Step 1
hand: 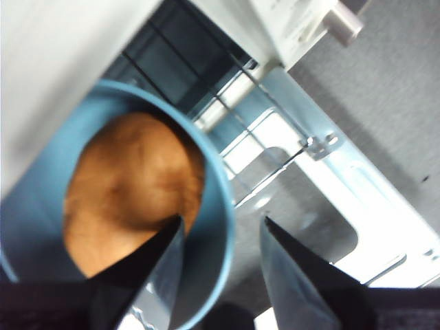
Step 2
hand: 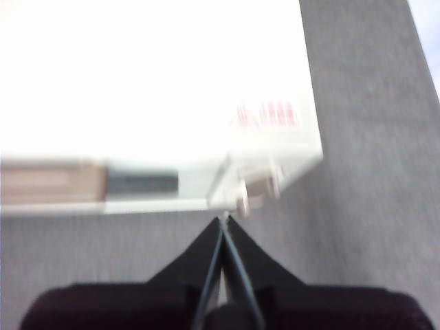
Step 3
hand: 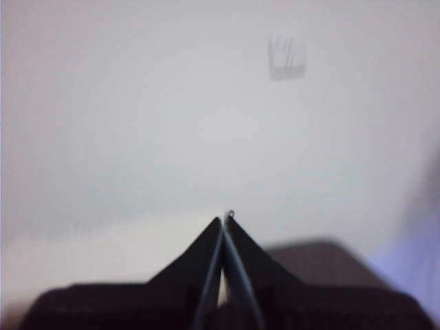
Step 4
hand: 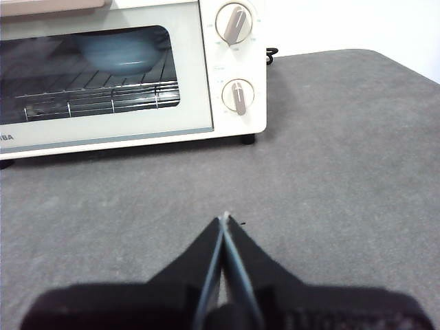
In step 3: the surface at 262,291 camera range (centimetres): 7
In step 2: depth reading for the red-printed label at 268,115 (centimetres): 21
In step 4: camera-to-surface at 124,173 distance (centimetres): 37
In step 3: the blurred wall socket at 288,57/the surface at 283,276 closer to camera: surface at 283,276
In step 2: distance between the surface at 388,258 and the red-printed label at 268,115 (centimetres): 31
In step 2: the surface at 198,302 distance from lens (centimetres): 7
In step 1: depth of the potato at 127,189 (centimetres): 12
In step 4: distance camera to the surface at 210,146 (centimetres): 41
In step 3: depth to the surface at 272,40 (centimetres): 73
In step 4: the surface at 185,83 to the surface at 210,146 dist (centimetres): 10
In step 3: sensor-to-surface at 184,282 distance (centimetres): 8
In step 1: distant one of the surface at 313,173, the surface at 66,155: surface at 313,173
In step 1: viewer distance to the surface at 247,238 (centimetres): 27
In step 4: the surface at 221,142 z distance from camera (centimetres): 42
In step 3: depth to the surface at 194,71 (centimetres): 71
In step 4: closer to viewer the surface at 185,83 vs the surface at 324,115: surface at 185,83
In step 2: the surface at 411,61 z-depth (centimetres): 53
